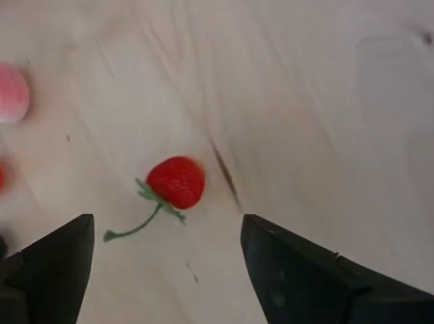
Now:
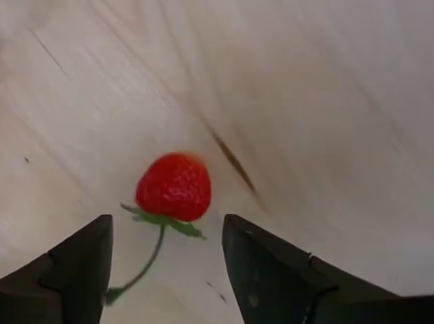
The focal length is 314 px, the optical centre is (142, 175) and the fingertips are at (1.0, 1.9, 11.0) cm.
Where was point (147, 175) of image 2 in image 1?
[158, 168]
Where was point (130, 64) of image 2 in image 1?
[163, 84]
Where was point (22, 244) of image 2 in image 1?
[46, 206]
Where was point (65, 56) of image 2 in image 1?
[117, 67]
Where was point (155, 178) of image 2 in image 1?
[163, 170]
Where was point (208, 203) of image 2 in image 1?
[198, 199]
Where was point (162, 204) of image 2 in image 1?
[164, 189]
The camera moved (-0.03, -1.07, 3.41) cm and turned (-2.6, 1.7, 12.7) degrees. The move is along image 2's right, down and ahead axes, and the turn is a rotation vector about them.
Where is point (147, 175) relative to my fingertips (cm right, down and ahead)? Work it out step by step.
Same point in image 1: (158, 168)
Lens distortion: small
Corrected for the turn = (158, 168) rotated by (2.6, -1.7, -12.7) degrees = (145, 152)
Disparity in y = 152 − 175 = -23 px
Pixels from centre = 152 − 175 = -23 px
Depth = (focal length × move down − pixels from centre × move ahead) / disparity = (314 × (-1.07) − (-23) × 3.41) / (-23) = (-335.98 − (-78.43)) / (-23) = -257.55 / (-23) = 11.2 cm
Right of the camera = (x − centre x) × depth / focal length = (147 − 142) × 11.2 / 314 = 0.2 cm
Down from the camera = (y − centre y) × depth / focal length = (175 − 175) × 11.2 / 314 = 0.0 cm
Offset = (right, down, depth) − fingertips = (0.2, 0.0, 11.2) − (1.0, 1.9, 11.0) = (-0.8, -1.9, 0.2) cm
Between the fingers? maybe
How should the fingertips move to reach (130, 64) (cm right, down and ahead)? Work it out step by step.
Same point in image 1: (163, 84)
Lens distortion: small
Corrected for the turn = (163, 84) rotated by (2.6, -1.7, -12.7) degrees = (132, 67)
Disparity in y = 67 − 64 = 3 px, too small to triangulate
Depth by eye ≈ 10.9 cm
Right of the camera = (x − centre x) × depth / focal length = (130 − 142) × 10.9 / 314 = -0.4 cm
Down from the camera = (y − centre y) × depth / focal length = (64 − 175) × 10.9 / 314 = -3.9 cm
Offset = (right, down, depth) − fingertips = (-0.4, -3.9, 10.9) − (1.0, 1.9, 11.0) = (-1.4, -5.8, -0.1) cm
Between the fingers? no
